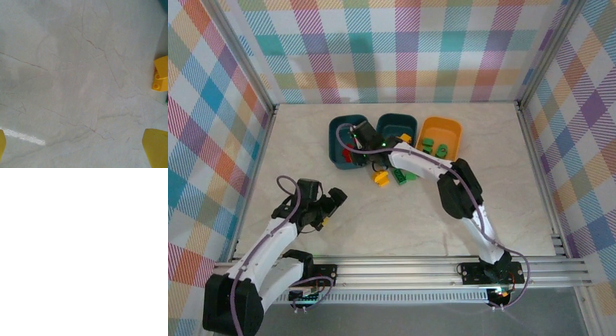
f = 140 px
does the tool need to go right to center on the yellow brick at (167, 71) Yes
how far ahead of the gripper tips is the yellow brick at (167, 71) along its axis
(in cm) 12.3 cm
